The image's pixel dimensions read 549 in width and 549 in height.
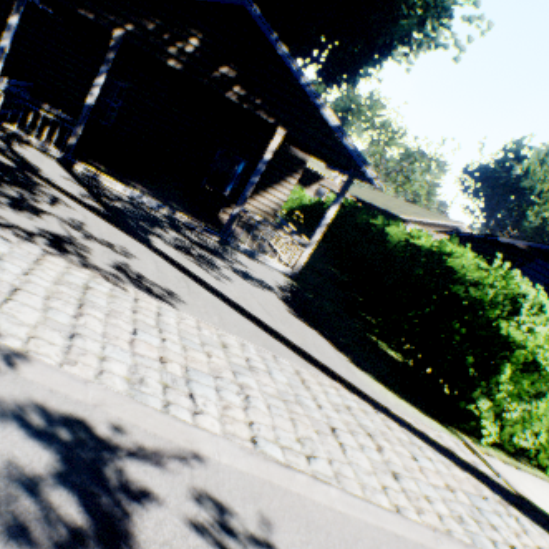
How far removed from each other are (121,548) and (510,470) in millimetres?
8260

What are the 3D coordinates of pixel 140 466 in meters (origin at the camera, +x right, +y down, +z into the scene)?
(-1.08, 1.54, 4.03)

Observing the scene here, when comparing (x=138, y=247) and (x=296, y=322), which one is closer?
(x=138, y=247)

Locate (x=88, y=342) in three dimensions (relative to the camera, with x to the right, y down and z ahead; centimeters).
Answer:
(-199, 73, 535)

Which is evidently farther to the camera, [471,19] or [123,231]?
[471,19]

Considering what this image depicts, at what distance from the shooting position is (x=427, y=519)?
613 cm

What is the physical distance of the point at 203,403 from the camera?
5.56 meters

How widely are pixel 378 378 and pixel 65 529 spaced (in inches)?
338

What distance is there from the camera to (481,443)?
1068 cm

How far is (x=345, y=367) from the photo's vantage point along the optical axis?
34.1ft

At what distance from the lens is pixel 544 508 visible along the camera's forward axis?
8704 mm

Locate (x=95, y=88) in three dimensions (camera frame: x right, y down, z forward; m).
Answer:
(-4.82, -4.92, 13.76)

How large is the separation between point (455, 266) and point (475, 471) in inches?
165

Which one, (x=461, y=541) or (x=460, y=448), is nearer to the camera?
(x=461, y=541)

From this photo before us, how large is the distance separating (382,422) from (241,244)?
8598 millimetres

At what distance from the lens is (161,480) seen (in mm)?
4043

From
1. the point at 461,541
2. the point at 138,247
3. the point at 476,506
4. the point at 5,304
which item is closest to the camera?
the point at 5,304

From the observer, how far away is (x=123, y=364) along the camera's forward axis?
536 cm

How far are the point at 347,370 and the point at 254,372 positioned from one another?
3395mm

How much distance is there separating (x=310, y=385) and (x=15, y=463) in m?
5.39

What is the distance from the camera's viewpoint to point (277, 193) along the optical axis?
20.8 metres

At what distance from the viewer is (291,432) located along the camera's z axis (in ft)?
20.2

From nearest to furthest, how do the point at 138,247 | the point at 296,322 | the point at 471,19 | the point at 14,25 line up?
the point at 138,247 → the point at 296,322 → the point at 14,25 → the point at 471,19
